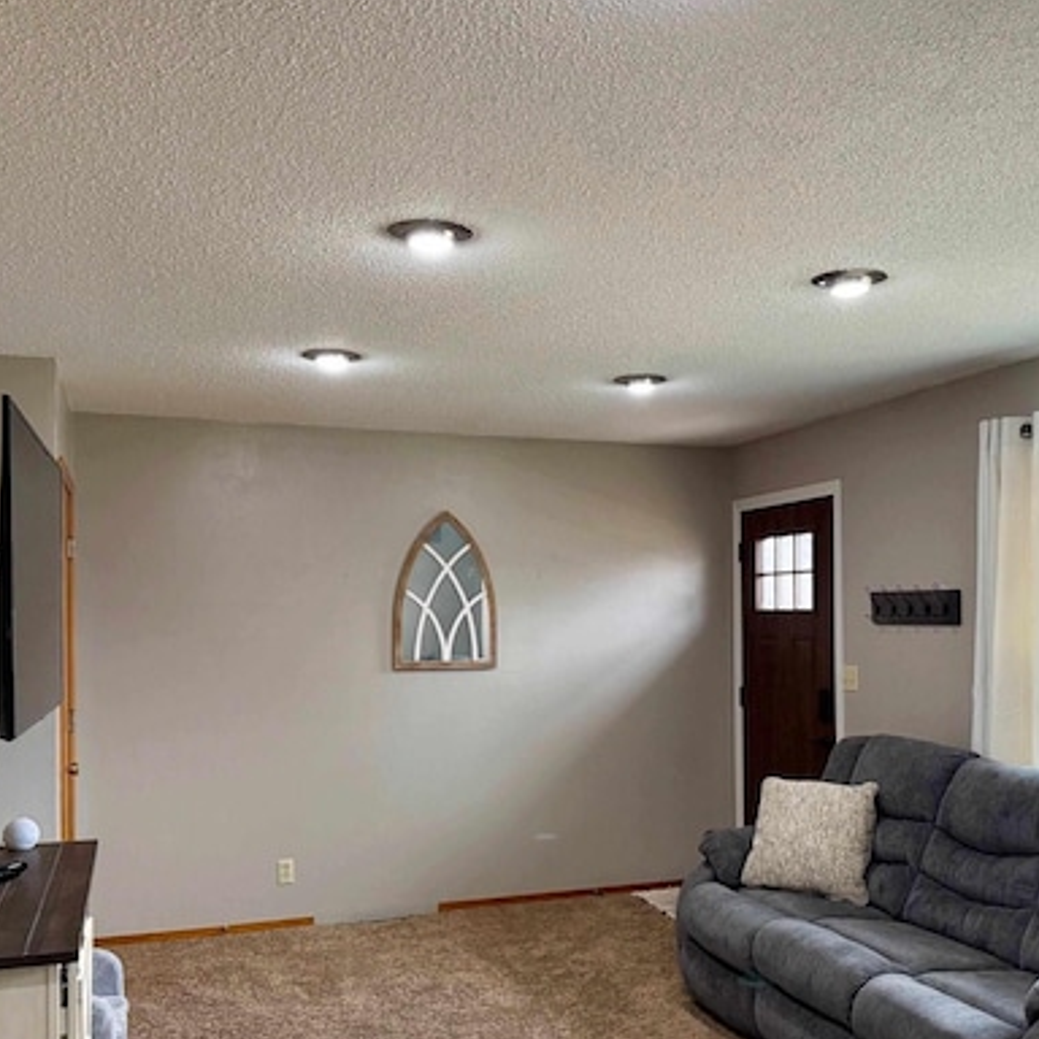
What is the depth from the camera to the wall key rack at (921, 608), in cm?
483.2
